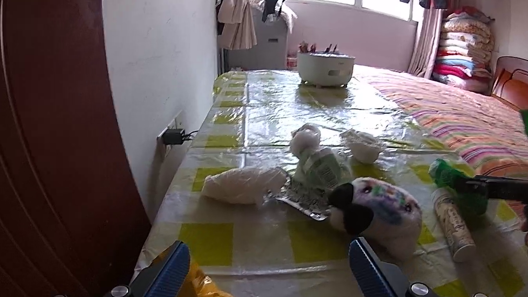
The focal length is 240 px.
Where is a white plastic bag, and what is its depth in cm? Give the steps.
Position in the image: (240, 185)
Endpoints: (203, 185), (282, 186)
Apparent size = sqrt((282 - 203)^2 + (186 - 185)^2) = 79 px
Actual size ≈ 8.8 cm
Depth = focal length * actual size / apparent size = 240 * 8.8 / 79 = 26.7 cm
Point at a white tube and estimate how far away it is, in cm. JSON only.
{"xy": [454, 225], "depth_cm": 20.8}
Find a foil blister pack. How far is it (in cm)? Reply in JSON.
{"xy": [303, 201], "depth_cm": 26.0}
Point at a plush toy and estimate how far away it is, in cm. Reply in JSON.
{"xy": [371, 213], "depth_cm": 20.3}
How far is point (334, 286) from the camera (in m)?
0.183
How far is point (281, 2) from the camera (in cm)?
160.9
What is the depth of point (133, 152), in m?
0.518
